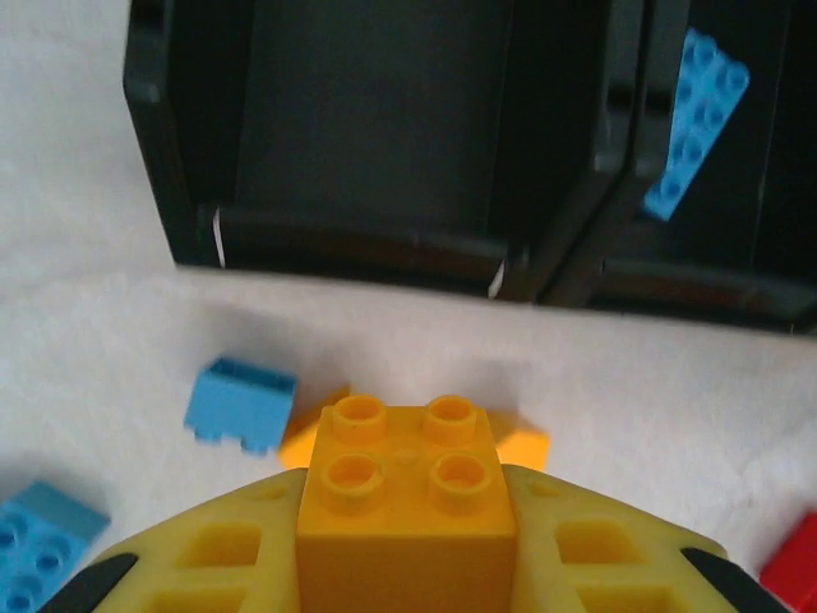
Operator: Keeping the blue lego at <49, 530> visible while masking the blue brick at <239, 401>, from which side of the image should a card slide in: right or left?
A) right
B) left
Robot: A
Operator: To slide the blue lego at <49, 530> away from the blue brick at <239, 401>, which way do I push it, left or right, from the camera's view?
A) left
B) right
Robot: A
